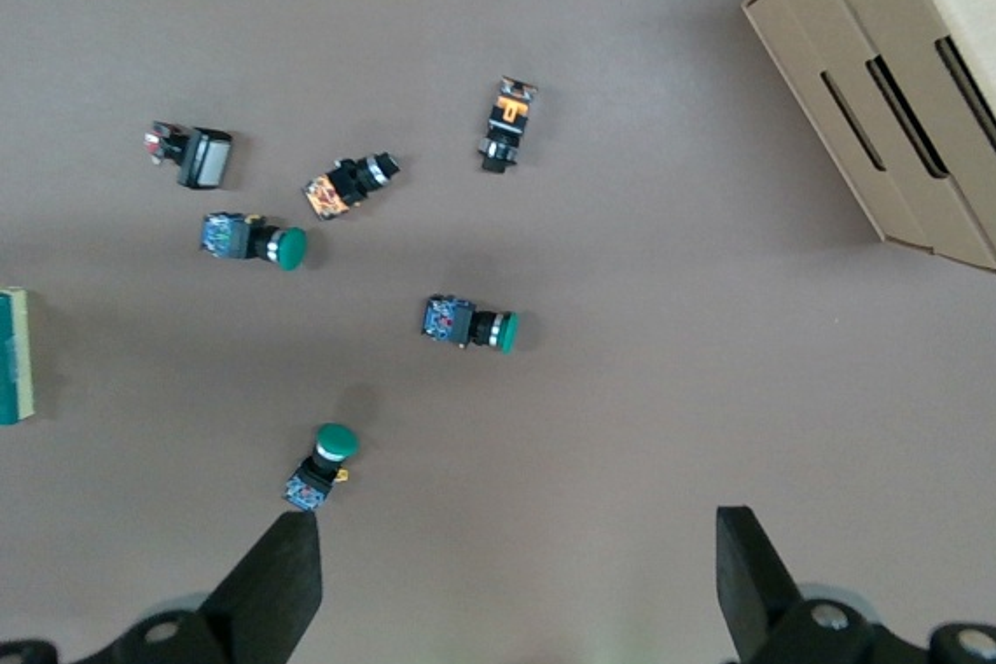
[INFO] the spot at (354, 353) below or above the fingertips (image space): Above
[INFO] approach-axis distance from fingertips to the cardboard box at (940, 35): 19.0 cm
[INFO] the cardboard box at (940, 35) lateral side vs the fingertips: Right
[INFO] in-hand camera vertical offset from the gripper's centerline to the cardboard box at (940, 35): Up: 15.8 cm
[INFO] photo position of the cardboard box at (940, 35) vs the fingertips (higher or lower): Higher
